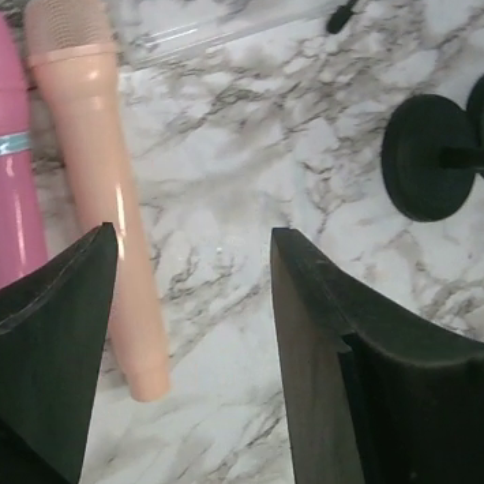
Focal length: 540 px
> Would turning the camera left swing it away from or toward the round-based stand located at (427, 191)? Format: JSON
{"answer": "away from"}
> If the left and right halves of the photo were swapped, would the round-based stand located at (427, 191) end up in the right half? Format: JSON
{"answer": "no"}
